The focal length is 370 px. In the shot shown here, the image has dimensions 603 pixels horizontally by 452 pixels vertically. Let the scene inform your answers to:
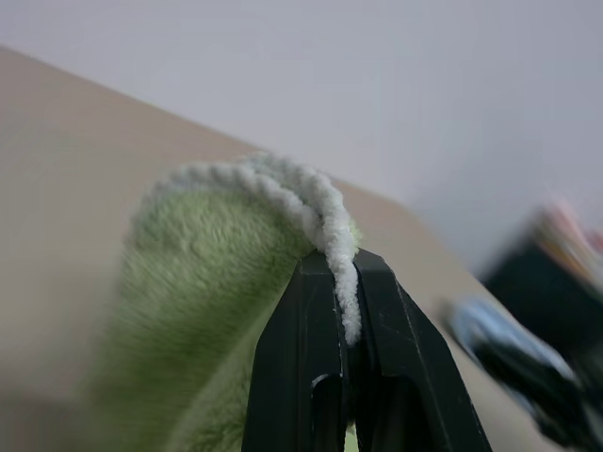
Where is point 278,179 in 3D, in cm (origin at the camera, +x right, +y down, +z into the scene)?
(-0.6, -1.3, 9.9)

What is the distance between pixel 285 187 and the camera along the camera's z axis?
0.098 m

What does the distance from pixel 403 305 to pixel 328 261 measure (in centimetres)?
1.8

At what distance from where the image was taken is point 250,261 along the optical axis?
0.104 metres

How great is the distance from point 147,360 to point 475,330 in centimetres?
48.2

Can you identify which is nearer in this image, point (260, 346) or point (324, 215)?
point (260, 346)

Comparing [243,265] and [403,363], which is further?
[243,265]

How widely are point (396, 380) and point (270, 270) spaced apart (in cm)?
5.1

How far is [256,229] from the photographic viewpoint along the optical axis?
102 mm

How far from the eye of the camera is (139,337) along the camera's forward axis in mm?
114

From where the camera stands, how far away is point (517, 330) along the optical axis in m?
0.540

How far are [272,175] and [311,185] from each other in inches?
0.50

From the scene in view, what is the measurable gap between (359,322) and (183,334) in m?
0.065

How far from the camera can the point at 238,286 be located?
0.346 ft

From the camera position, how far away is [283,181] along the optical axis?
0.323 ft

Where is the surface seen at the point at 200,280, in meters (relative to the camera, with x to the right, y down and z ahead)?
(-0.029, 0.015, 0.108)

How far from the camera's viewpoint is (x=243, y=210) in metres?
0.103

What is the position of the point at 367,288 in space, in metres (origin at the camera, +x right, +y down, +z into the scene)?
(0.013, 0.012, 0.071)

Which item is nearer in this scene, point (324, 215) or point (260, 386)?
point (260, 386)

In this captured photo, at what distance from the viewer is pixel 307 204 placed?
0.306 feet

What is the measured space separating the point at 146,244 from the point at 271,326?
0.216 ft
